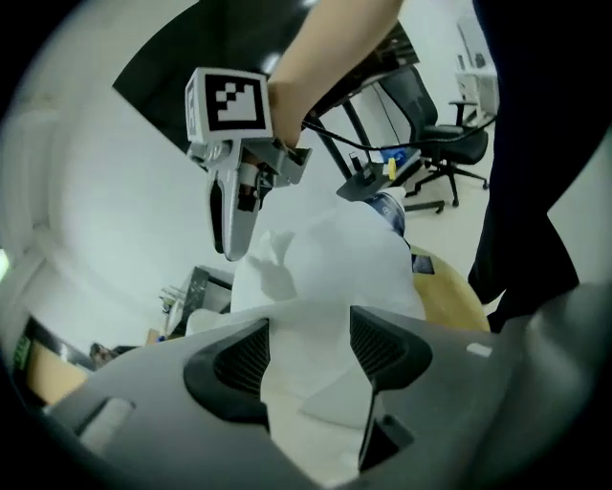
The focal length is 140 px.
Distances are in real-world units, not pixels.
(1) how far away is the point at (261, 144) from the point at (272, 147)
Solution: about 0.5 inches
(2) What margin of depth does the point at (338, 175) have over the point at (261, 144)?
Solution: about 35.6 inches
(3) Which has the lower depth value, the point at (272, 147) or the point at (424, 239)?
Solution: the point at (272, 147)
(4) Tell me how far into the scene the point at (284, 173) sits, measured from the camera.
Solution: about 6.9 inches
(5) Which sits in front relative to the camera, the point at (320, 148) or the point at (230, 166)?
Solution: the point at (230, 166)
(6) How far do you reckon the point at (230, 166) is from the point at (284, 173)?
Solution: about 2.9 inches
